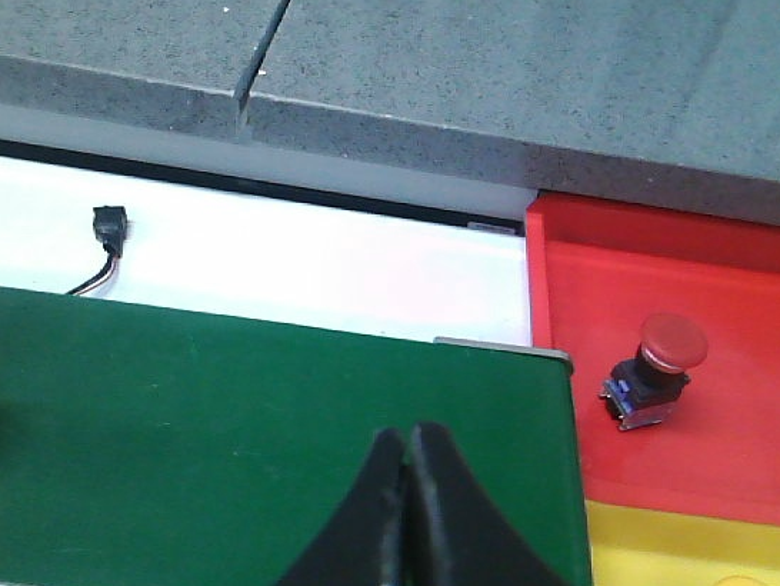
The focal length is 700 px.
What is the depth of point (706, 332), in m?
0.512
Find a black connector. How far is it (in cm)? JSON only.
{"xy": [110, 220], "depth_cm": 49.3}
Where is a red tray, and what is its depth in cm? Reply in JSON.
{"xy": [760, 442], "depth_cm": 45.2}
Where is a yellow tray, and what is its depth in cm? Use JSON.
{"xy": [659, 562], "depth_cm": 39.0}
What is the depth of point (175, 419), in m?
0.337
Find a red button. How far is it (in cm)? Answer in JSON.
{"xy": [675, 345], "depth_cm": 39.8}
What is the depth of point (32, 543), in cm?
29.1
